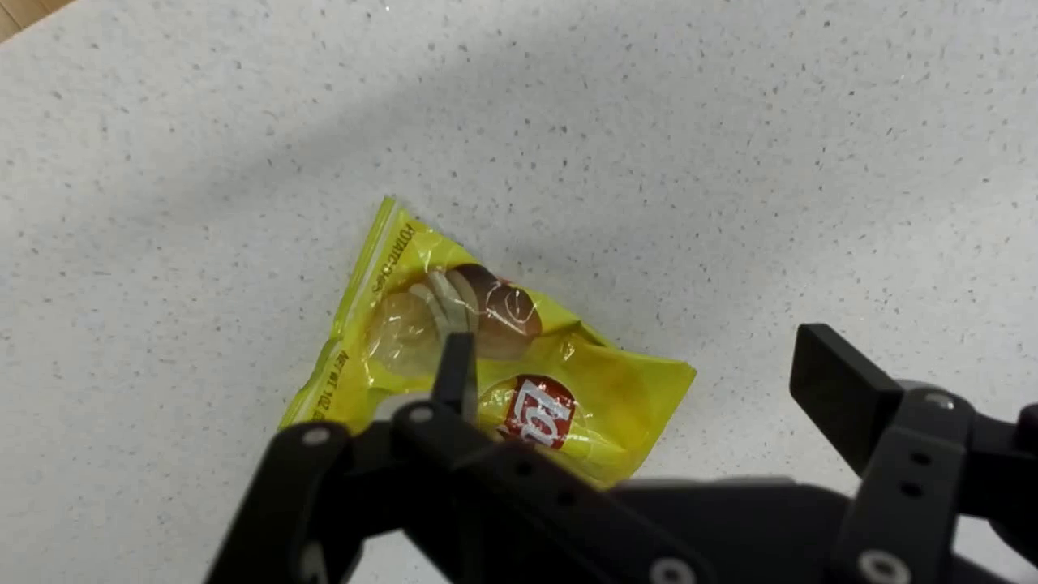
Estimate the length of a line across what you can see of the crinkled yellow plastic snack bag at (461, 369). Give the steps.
True size: about 15.7 cm
Opposite edges: (337, 312), (645, 455)
Size in pixels = sqrt((645 - 337)^2 + (455 - 312)^2) = 340 px
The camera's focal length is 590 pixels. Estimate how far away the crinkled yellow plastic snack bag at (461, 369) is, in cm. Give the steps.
Distance = focal length * true size / size in pixels = 590 * 15.7 / 340 = 27.2 cm
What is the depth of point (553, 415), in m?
0.27
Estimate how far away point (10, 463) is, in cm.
29.5
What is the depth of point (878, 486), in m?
0.09
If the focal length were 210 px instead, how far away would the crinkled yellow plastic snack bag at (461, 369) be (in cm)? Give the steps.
Distance = focal length * true size / size in pixels = 210 * 15.7 / 340 = 9.7 cm
